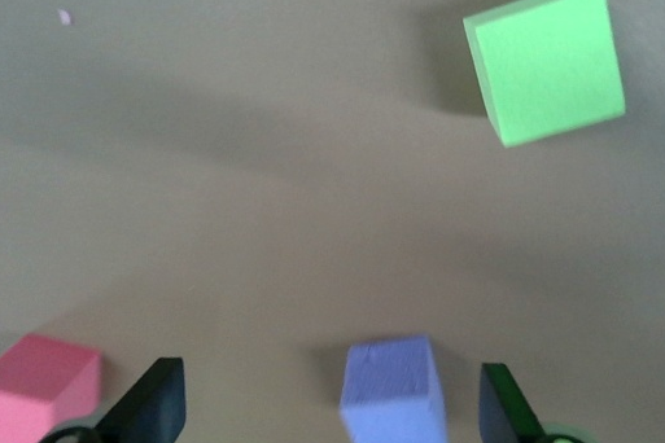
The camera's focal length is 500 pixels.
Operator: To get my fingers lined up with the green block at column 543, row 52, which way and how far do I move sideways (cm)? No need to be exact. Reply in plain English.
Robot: About 9 cm to the right.
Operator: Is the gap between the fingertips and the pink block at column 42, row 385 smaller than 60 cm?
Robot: Yep.
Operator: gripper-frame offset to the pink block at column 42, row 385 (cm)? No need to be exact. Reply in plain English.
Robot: Go 22 cm to the left, 9 cm down and 18 cm forward.
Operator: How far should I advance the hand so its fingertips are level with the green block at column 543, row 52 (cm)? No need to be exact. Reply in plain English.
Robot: The green block at column 543, row 52 is 8 cm ahead.
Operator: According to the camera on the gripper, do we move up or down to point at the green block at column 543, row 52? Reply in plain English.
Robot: I'd say up.
